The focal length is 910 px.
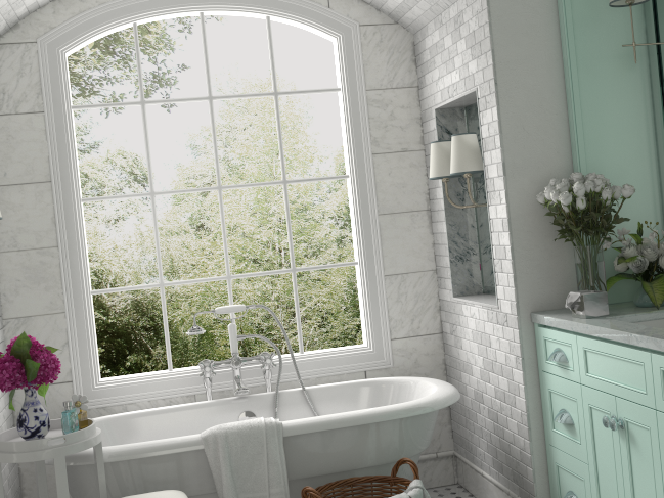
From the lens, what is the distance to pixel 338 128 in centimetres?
1055

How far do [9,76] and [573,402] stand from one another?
3417mm

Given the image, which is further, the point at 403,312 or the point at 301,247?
the point at 301,247

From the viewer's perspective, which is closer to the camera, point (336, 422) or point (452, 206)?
point (336, 422)

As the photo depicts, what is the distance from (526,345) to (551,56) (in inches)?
54.8

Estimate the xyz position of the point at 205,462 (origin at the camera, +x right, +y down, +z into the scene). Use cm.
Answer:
(-58, 98, 419)

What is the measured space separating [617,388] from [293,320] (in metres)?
7.10

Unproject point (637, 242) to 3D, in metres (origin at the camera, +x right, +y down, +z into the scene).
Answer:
(1.40, -0.03, 4.10)

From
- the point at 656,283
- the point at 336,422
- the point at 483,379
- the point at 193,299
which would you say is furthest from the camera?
the point at 193,299

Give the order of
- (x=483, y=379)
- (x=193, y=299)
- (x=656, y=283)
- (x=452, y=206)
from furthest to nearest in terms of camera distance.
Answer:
(x=193, y=299), (x=452, y=206), (x=483, y=379), (x=656, y=283)

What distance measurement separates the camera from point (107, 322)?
10085 mm

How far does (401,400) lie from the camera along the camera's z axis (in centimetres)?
501

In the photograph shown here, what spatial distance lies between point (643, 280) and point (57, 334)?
3108 mm

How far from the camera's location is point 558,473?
4225 mm

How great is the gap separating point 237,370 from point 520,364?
1621 millimetres

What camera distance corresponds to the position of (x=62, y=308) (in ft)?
16.6

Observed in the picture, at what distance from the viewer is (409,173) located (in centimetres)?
544

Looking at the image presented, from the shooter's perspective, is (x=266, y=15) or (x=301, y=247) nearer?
(x=266, y=15)

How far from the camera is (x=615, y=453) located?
11.9ft

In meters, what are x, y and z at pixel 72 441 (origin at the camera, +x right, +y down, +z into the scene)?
(-1.07, 0.79, 3.78)

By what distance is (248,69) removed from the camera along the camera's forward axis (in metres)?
10.3

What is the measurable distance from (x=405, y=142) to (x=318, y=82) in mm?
5259

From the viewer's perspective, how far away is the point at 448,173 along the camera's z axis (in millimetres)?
4930
